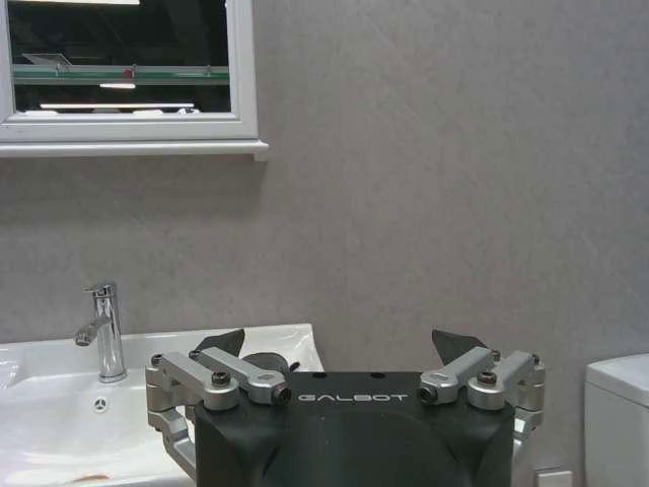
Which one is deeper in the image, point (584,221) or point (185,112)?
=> Point (584,221).
